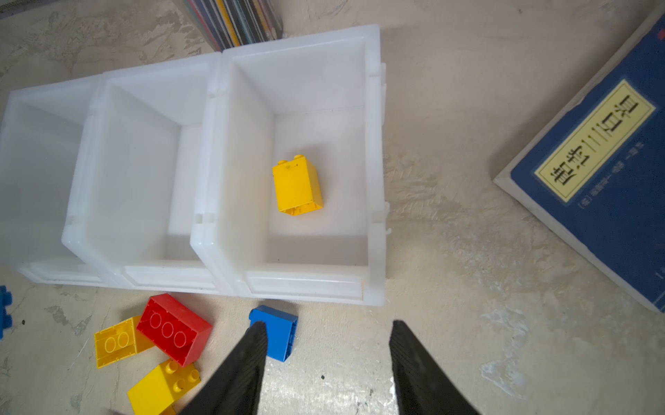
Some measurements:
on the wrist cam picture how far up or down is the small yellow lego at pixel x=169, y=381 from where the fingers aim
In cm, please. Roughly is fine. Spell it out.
down thirteen centimetres

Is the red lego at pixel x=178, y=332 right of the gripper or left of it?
left

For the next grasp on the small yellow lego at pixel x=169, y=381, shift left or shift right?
left

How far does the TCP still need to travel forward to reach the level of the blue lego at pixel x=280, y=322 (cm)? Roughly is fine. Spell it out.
eight centimetres

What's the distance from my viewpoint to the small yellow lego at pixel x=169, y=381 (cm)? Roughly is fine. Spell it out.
twenty centimetres

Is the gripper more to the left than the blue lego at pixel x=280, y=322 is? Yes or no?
no

